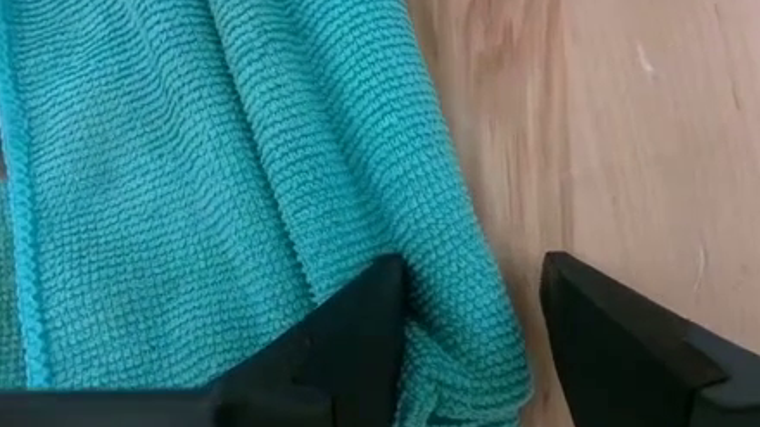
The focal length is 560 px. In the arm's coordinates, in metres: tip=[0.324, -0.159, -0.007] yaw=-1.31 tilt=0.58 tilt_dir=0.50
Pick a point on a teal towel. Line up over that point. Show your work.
Teal towel: pixel (185, 38)
Going straight down, the gripper lands at: (471, 279)
Error right in the picture ~ -0.062 m
Error up in the picture ~ 0.054 m
Picture right, in the arm's axes = (cos(yaw), sin(yaw)) = (cos(-1.31), sin(-1.31)) = (0.258, -0.966)
Picture up, in the arm's axes = (-sin(yaw), cos(yaw)) = (0.966, 0.258)
Move = error right * picture right + error up * picture up = -0.062 * (0.258, -0.966) + 0.054 * (0.966, 0.258) = (0.036, 0.074) m
Target = tip + move = (0.324, -0.159) + (0.036, 0.074) = (0.360, -0.085) m
Distance to move = sqrt(0.036**2 + 0.074**2) = 0.082 m
Lined up before the move (within 0.02 m)? 0.082 >= 0.02, so no
